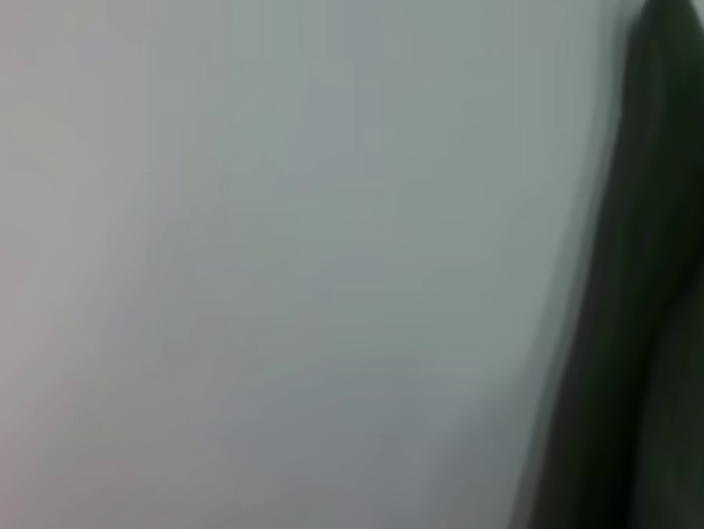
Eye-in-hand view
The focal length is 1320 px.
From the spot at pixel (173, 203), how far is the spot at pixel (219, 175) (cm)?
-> 1.1 cm.
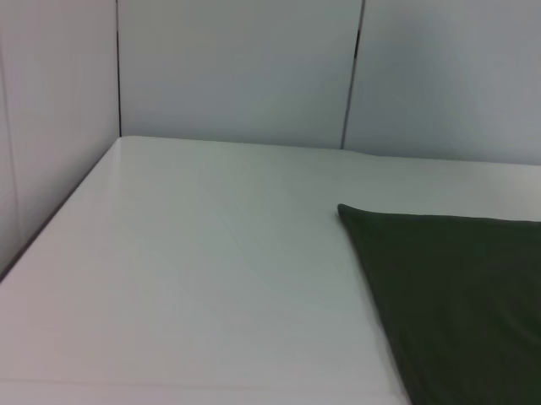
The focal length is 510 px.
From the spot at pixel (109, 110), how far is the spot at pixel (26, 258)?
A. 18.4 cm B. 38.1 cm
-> B
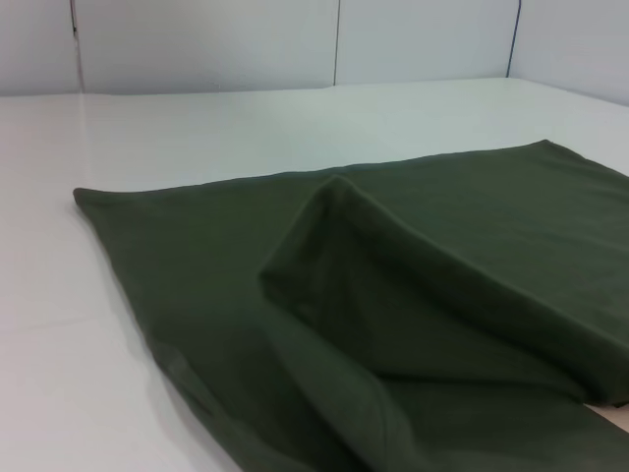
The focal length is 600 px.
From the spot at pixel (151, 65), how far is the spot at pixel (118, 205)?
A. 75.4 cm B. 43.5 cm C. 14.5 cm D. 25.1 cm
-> B
